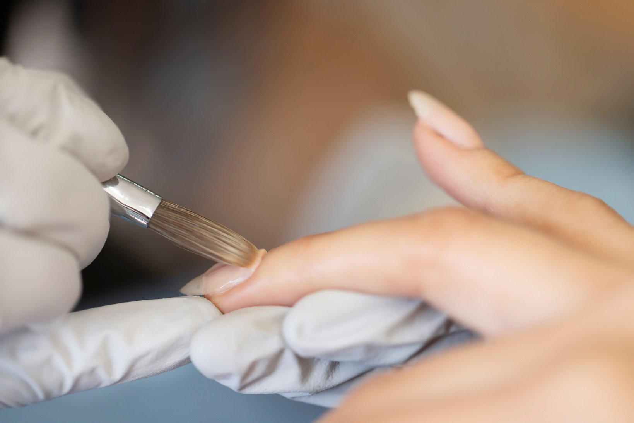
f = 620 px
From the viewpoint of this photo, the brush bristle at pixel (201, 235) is 11.8 cm away.
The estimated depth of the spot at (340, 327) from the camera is 10.0 cm.
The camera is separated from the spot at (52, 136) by 10.0 cm.
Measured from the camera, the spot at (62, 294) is 9.1 cm away.
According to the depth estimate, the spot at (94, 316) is 10.5 cm from the camera.
